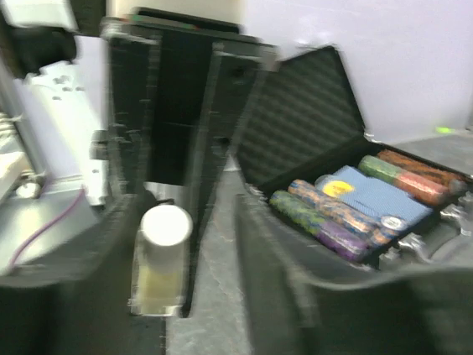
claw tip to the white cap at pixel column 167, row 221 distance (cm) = 2.4
